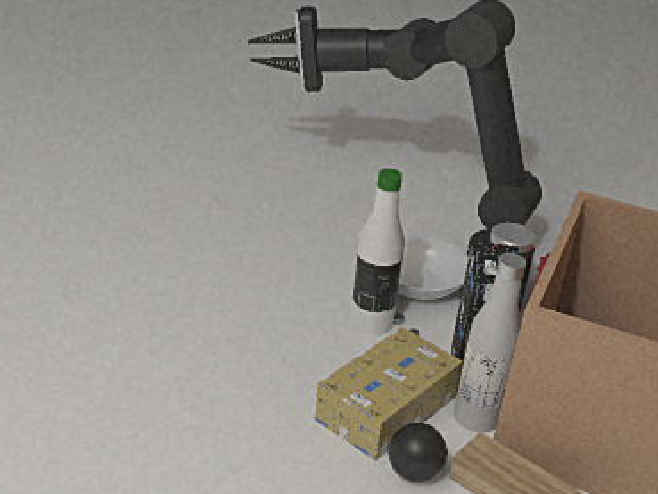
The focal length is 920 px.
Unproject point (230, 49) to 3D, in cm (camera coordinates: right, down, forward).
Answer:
(-21.2, -43.2, 209.0)

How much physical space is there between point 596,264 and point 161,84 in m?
1.03

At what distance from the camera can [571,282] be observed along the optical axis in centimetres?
123.7

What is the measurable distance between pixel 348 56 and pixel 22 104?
2.218ft

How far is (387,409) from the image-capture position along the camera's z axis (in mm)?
1036

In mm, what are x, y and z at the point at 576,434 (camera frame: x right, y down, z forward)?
(274, 207, 994)

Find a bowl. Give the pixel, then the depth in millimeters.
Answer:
(430,268), 1393 millimeters

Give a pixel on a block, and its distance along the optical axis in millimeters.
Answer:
[518, 487], 978 millimeters

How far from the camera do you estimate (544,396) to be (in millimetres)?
988

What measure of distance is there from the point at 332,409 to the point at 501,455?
20.2 centimetres

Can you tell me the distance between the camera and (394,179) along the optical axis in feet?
3.75

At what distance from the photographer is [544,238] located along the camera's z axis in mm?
1510

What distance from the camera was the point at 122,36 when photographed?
2.09 meters

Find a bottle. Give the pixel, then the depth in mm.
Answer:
[491, 350], 1035 mm

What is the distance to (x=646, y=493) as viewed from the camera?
99.3cm

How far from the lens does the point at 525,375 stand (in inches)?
38.81

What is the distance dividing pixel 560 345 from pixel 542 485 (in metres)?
0.16
